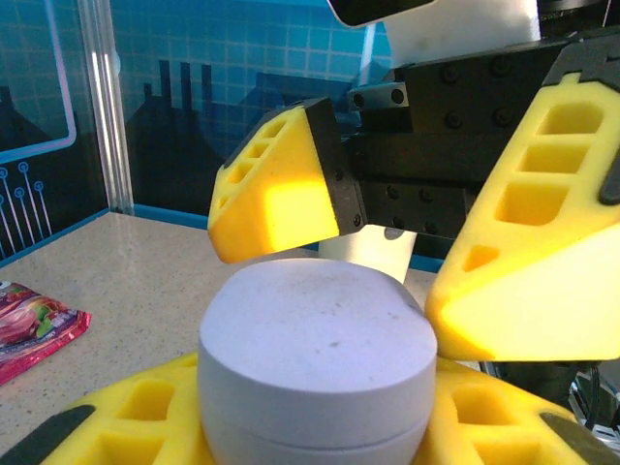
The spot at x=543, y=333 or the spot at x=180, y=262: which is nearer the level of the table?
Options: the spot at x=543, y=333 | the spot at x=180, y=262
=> the spot at x=180, y=262
